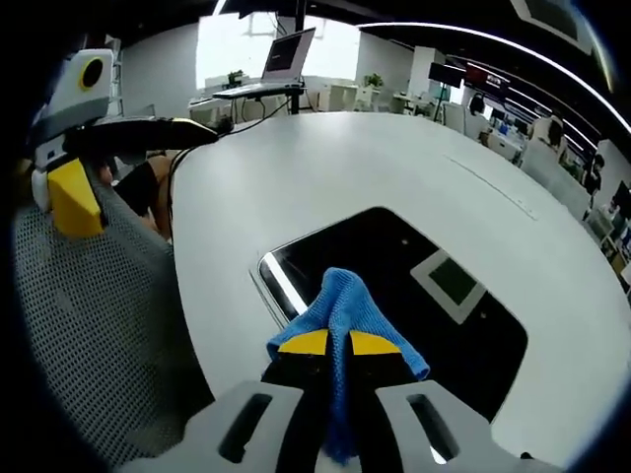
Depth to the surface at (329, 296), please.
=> The depth is 12.8 centimeters.
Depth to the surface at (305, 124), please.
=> The depth is 52.2 centimeters.
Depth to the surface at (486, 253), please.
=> The depth is 19.8 centimeters.
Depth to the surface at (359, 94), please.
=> The depth is 325.3 centimeters.
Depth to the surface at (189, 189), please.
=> The depth is 25.7 centimeters.
